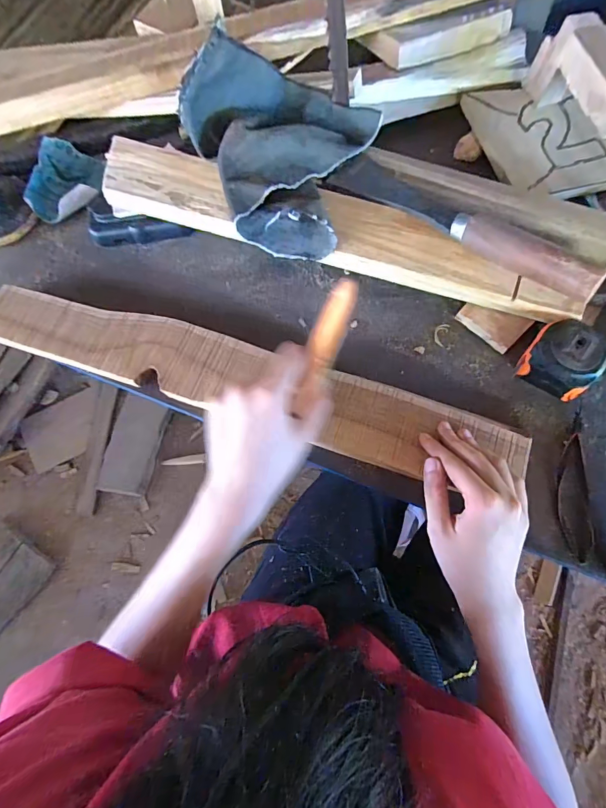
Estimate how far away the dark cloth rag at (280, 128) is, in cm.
36.1
